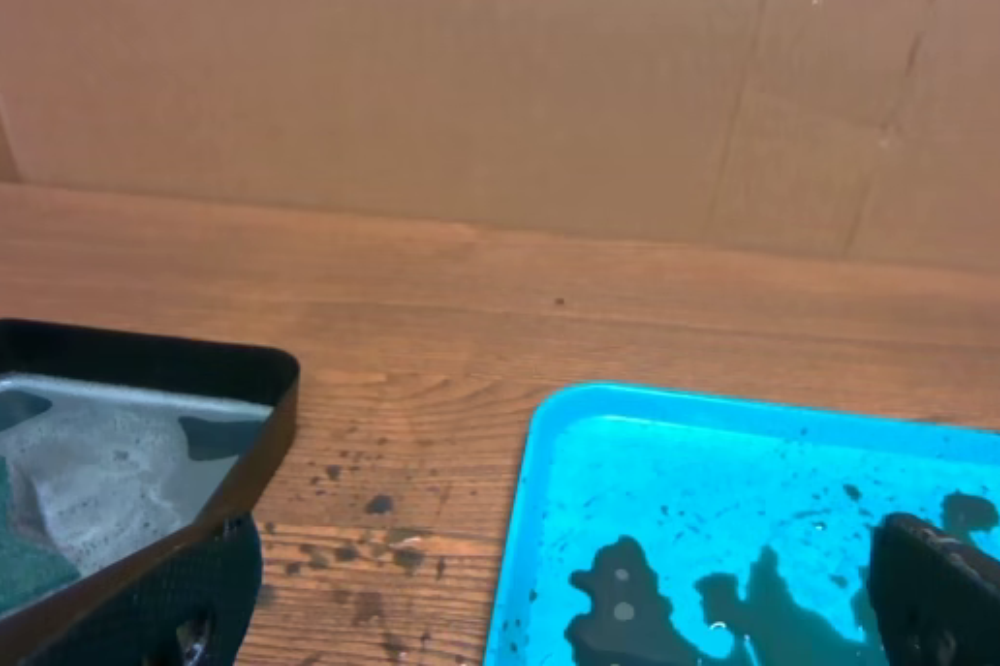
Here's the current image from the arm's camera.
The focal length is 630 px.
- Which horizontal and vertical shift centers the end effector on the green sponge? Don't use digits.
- Twenty centimetres left; eleven centimetres down
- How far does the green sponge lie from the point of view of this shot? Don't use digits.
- Twenty-three centimetres
